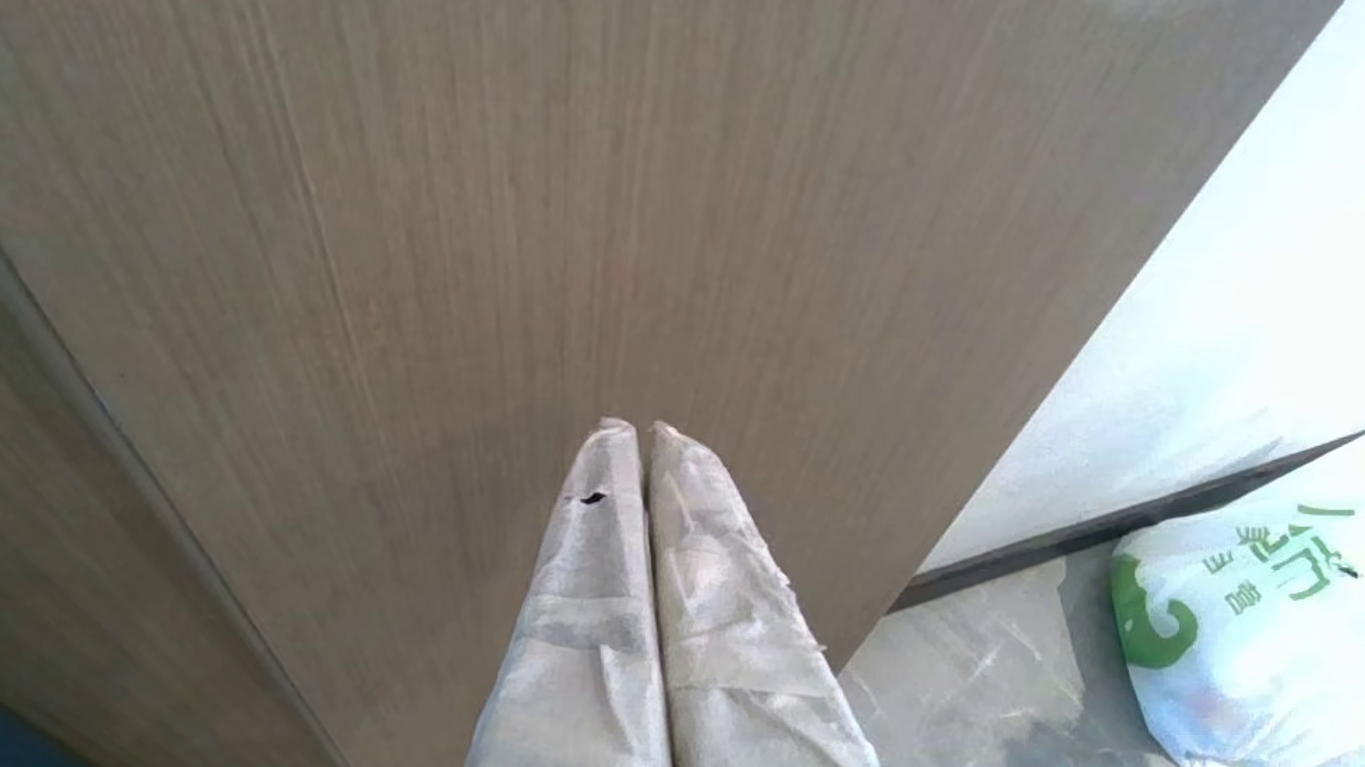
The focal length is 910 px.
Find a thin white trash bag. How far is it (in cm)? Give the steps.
Pixel: (1276, 590)
Endpoints: (1266, 484), (1364, 743)
Size in the image = √((1364 − 1266)² + (743 − 484)²) = 277 px
True size ≈ 21.4 cm
Distance = focal length × true size ÷ size in the image = 910 × 21.4 ÷ 277 = 70.3 cm
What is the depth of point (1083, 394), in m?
0.62
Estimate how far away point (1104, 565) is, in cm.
88.5
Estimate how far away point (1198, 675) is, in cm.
72.7
